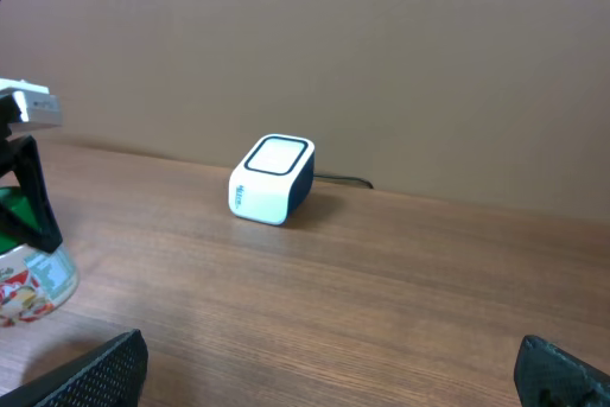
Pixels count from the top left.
Question: The white barcode scanner seen at <272, 176> vs. the green-lidded jar seen at <17, 280> — which is nearer the gripper?
Answer: the green-lidded jar

